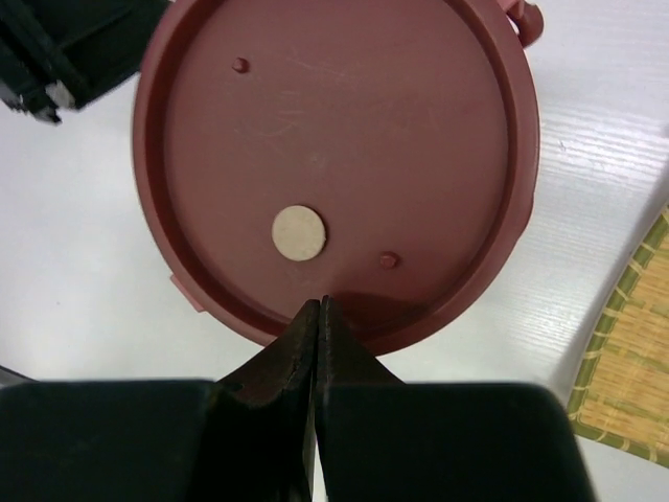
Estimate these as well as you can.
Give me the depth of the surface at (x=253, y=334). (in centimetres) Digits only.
16.0
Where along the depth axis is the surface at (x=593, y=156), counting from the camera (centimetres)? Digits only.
25.6
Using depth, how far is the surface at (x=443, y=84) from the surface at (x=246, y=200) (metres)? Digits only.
0.081
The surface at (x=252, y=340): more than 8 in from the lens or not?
No
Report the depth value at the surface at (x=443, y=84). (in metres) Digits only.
0.129
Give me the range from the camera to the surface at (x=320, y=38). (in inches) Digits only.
5.4
